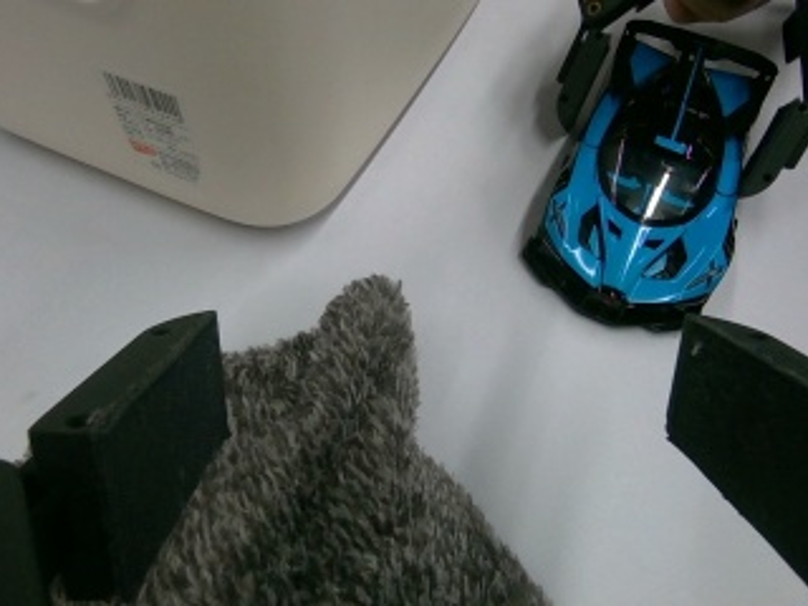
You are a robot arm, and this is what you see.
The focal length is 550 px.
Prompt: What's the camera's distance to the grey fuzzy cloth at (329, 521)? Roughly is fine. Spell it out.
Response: Four inches

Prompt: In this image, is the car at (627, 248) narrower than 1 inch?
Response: No

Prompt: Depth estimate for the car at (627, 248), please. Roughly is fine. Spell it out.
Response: Eight inches

